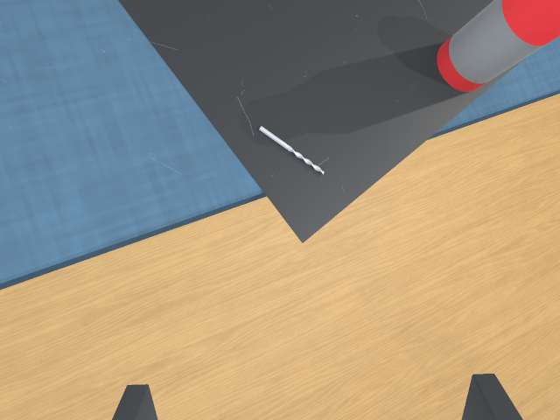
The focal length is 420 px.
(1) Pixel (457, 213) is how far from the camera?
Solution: ~56.1 in
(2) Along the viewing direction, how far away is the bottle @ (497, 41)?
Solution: ~11.8 in
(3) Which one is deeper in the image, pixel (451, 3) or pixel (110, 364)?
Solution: pixel (110, 364)
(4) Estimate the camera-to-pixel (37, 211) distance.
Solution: ~9.6 in
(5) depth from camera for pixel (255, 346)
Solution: ~44.9 in
